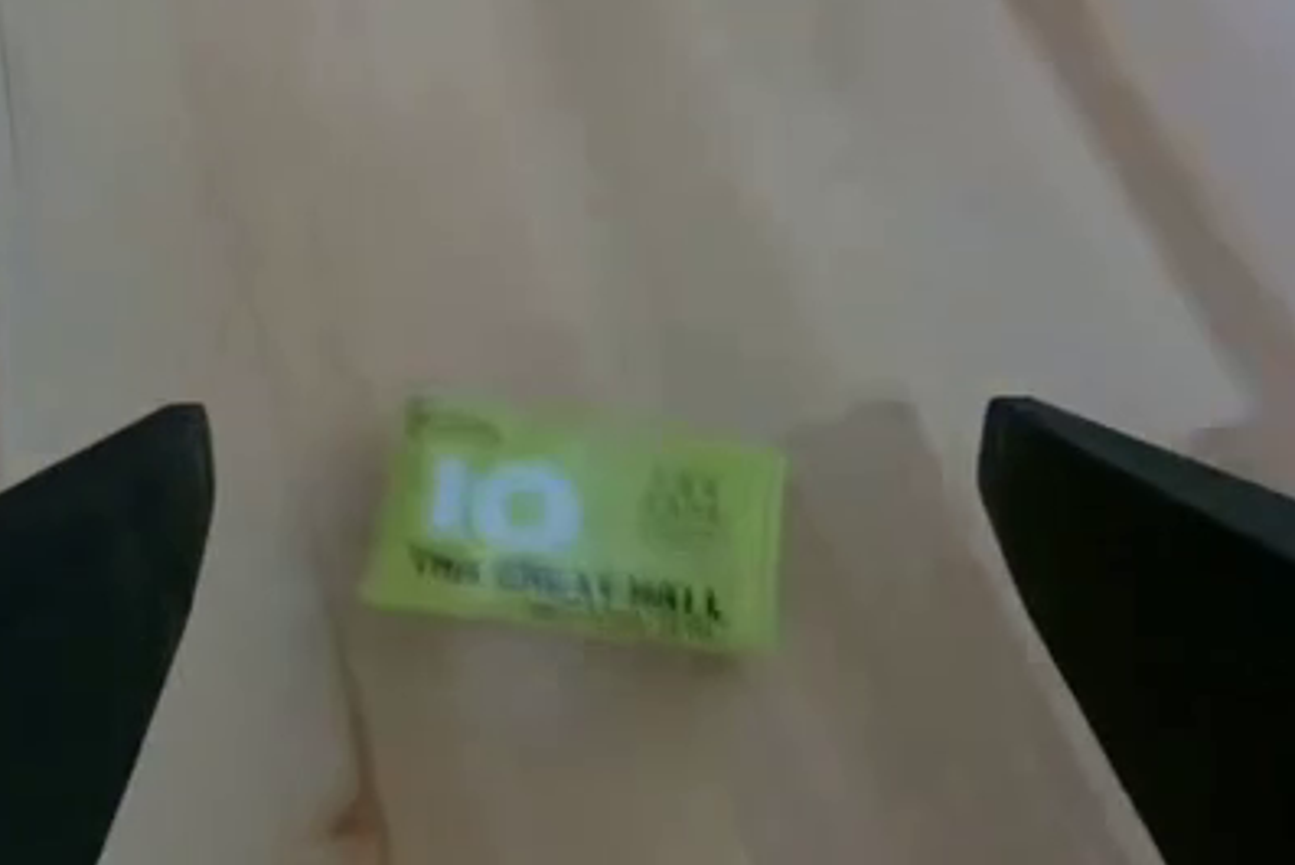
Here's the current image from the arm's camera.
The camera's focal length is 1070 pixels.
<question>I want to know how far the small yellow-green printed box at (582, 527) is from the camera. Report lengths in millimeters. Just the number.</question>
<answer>138</answer>
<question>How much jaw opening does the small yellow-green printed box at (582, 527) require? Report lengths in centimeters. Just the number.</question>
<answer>2.6</answer>
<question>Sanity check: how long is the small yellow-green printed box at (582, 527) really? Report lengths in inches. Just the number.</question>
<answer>2.1</answer>
